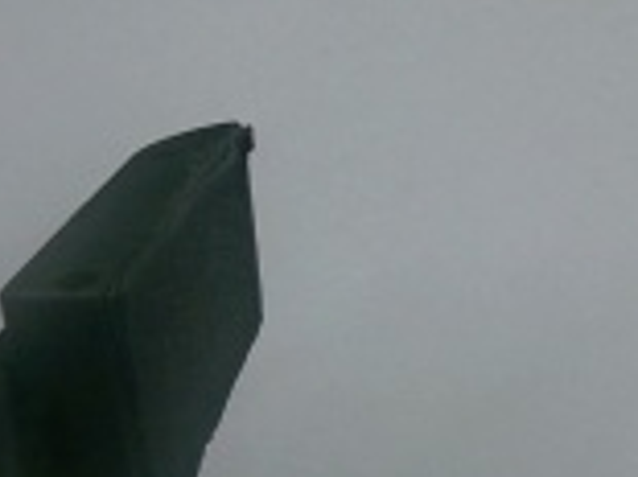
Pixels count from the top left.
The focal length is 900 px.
[request] Please report the distance between the lens and pixel (x=319, y=76).
[reply] Approximately 31.7cm
[request] Let me know the depth of pixel (x=18, y=228).
[reply] Approximately 26.9cm
[request] What distance separates pixel (x=582, y=154) from pixel (x=319, y=76)?
[reply] Approximately 9.6cm
[request] Relative to pixel (x=63, y=409), how far back does pixel (x=306, y=145) sit?
[reply] Approximately 21.3cm
